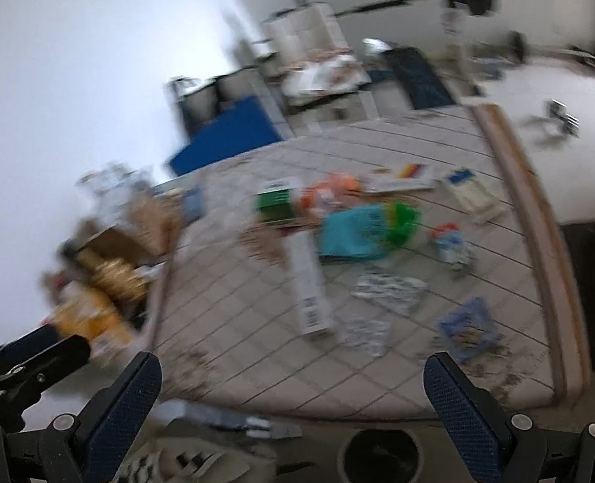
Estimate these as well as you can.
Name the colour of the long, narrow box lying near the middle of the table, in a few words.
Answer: White
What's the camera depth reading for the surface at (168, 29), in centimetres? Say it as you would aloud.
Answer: one hundred twenty-one centimetres
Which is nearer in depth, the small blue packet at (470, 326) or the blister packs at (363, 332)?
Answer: the small blue packet
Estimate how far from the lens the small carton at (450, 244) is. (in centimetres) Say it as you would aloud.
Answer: fifty-one centimetres
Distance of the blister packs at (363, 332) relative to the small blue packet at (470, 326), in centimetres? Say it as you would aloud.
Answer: seventeen centimetres
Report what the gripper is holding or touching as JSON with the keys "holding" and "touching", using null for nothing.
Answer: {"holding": null, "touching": null}
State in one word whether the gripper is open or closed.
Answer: Open
